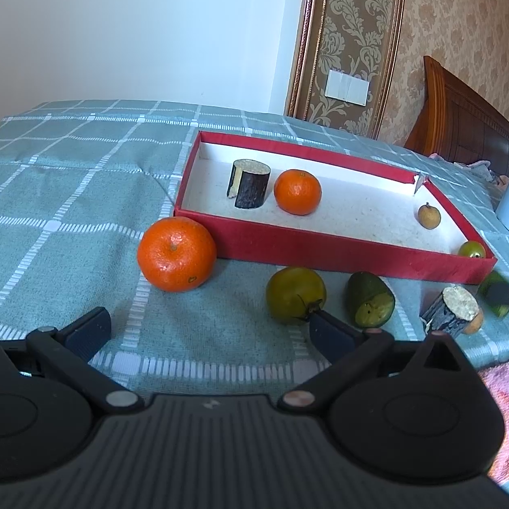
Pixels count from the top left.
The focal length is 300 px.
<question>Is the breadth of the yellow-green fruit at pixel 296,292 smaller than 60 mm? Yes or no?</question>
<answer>yes</answer>
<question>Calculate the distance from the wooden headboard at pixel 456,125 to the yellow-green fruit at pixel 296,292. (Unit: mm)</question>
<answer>approx. 1374 mm</answer>
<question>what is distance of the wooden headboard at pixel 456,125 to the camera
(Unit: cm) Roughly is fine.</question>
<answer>approx. 92 cm</answer>
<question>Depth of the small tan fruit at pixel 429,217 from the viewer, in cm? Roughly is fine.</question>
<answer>approx. 28 cm</answer>
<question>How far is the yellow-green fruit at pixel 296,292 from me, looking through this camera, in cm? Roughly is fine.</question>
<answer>approx. 15 cm</answer>
